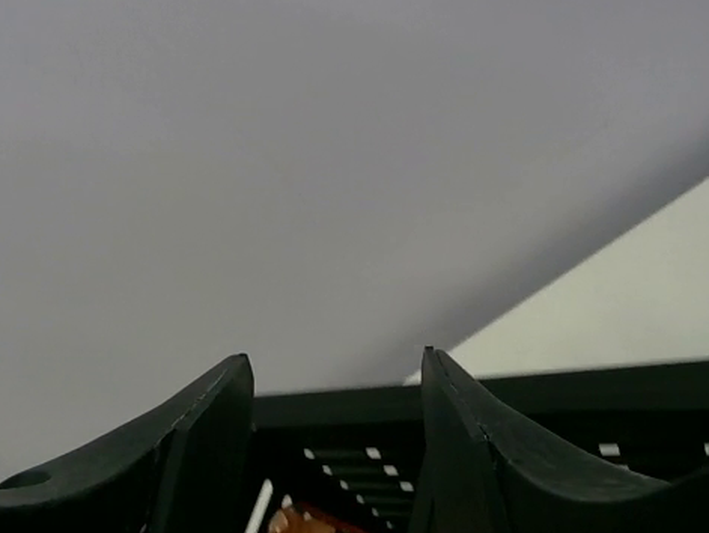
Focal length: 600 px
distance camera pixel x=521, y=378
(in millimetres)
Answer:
167 mm.
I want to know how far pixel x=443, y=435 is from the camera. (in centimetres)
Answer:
11.0 cm.
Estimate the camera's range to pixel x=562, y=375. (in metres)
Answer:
0.161 m.
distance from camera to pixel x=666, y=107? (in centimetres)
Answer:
35.6 cm.
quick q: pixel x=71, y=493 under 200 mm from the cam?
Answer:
Yes.
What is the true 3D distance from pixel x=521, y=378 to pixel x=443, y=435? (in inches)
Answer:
2.6 in.
